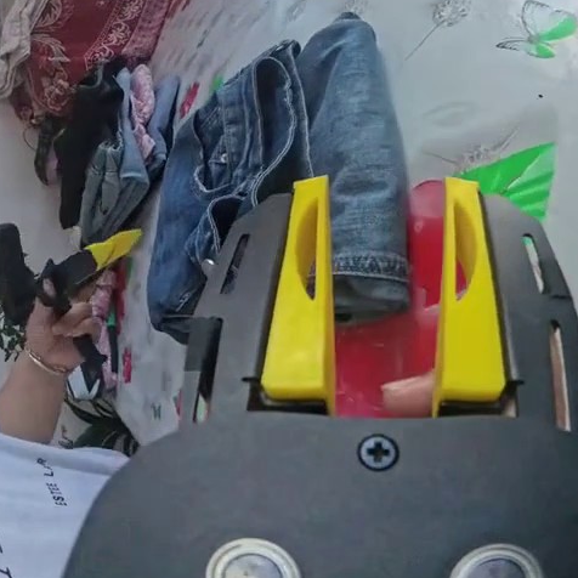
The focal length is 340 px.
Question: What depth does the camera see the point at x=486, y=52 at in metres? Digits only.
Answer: 0.177

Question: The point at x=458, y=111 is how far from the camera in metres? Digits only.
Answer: 0.199

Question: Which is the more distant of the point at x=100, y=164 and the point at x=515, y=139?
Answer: point at x=100, y=164

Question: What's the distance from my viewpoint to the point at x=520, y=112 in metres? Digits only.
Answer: 0.163

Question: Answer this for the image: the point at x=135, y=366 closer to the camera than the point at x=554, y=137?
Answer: No.

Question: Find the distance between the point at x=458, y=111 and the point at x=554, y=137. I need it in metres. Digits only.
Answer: 0.076

